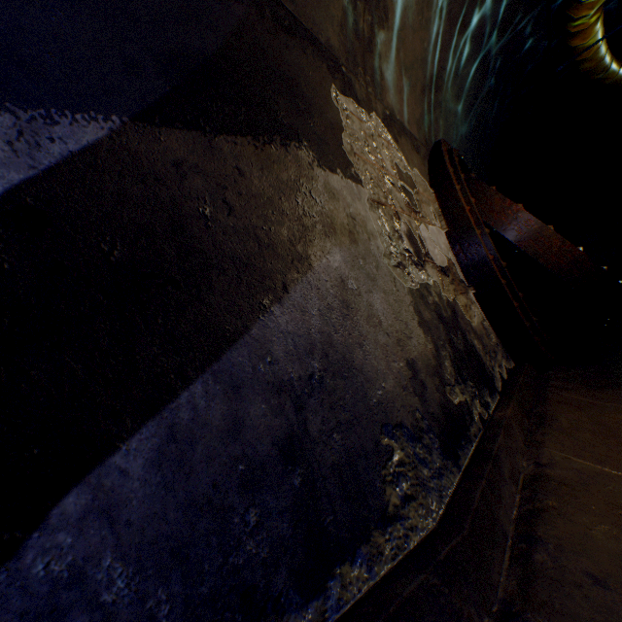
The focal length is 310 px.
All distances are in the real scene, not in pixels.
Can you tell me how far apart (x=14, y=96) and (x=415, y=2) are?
3.46 m

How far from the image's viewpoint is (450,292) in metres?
2.42

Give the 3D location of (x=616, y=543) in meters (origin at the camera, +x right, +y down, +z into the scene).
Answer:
(1.19, 0.91, 1.22)

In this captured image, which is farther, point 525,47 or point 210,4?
point 525,47

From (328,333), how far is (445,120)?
13.8ft

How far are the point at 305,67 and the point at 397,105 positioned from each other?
60.2 inches

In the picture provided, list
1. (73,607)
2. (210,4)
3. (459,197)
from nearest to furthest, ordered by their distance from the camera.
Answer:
(73,607), (210,4), (459,197)

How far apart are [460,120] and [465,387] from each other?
14.0ft

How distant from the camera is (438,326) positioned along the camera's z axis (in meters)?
1.93

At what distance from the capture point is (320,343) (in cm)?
112

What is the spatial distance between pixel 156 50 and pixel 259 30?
547 mm

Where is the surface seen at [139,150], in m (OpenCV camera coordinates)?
(-0.56, -0.52, 1.01)

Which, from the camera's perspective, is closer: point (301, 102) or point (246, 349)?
point (246, 349)

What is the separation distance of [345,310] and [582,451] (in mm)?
1826

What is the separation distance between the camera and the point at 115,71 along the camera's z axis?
1.05 meters

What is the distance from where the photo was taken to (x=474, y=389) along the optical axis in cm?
199

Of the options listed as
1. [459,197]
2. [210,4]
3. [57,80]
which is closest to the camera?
[57,80]

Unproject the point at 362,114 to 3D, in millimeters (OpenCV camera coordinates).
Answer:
(362, -1395, 2205)

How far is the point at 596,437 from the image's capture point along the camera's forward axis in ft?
6.68

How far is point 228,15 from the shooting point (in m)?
1.36

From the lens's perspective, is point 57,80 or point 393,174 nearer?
point 57,80

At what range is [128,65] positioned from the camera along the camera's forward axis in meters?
1.08

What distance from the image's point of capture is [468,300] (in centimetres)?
277
